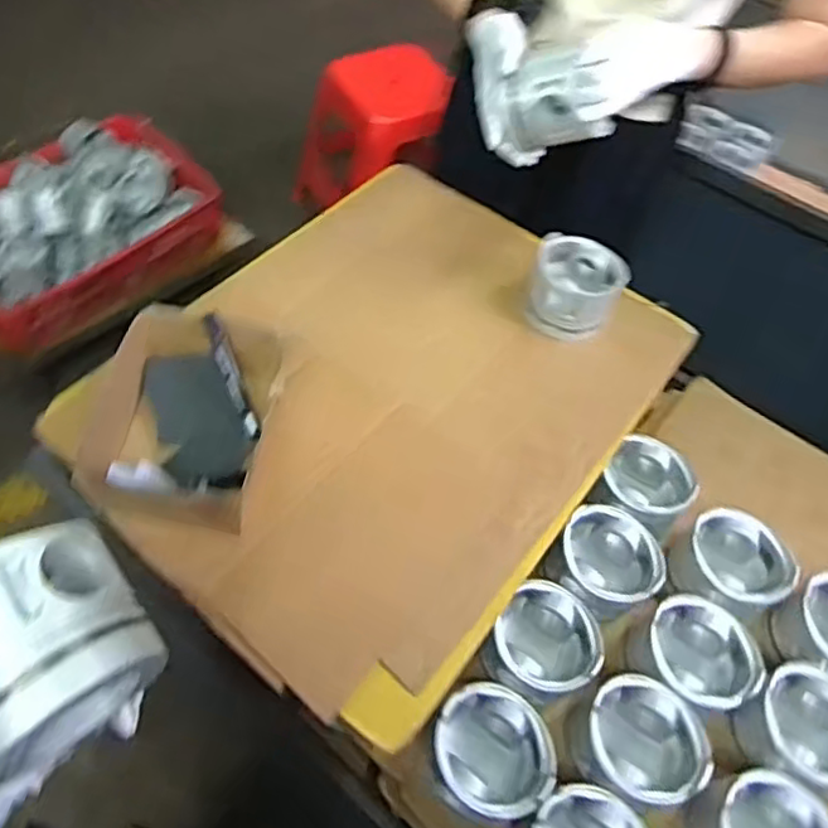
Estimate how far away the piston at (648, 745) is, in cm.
71.0
